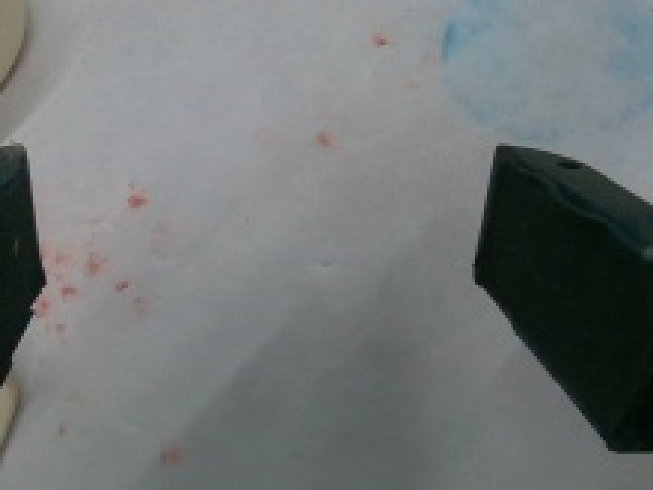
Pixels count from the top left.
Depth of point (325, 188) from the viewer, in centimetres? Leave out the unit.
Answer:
14.3
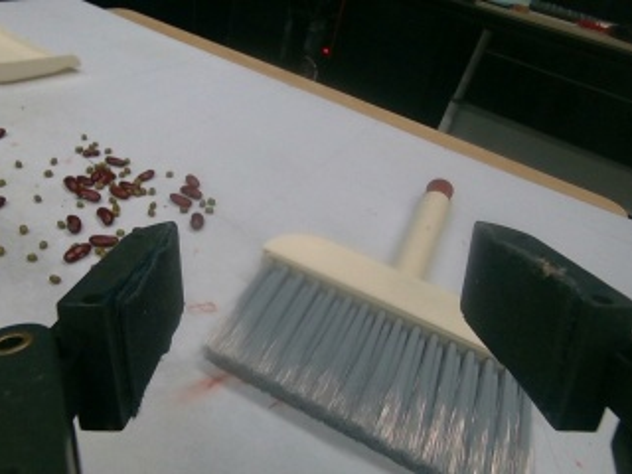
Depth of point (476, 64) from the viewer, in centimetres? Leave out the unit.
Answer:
156.4
